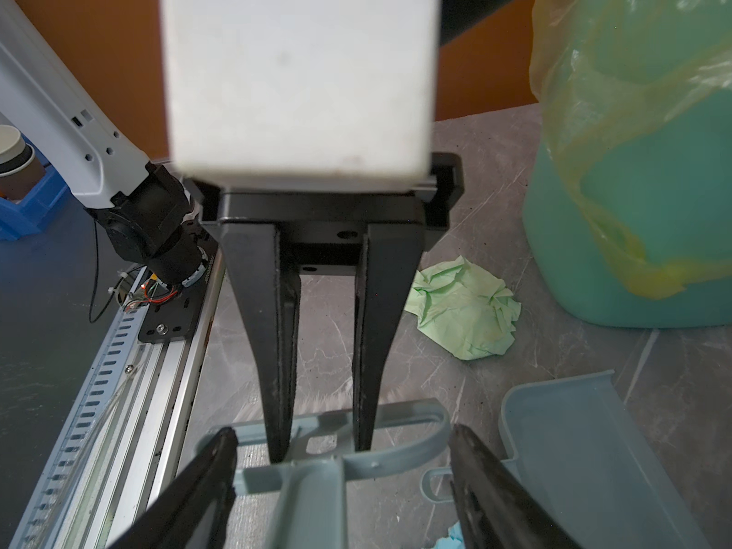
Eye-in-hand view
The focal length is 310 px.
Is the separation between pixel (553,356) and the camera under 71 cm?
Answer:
yes
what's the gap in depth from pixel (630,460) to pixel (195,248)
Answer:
14.4 cm
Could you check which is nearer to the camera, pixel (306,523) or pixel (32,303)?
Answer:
pixel (306,523)
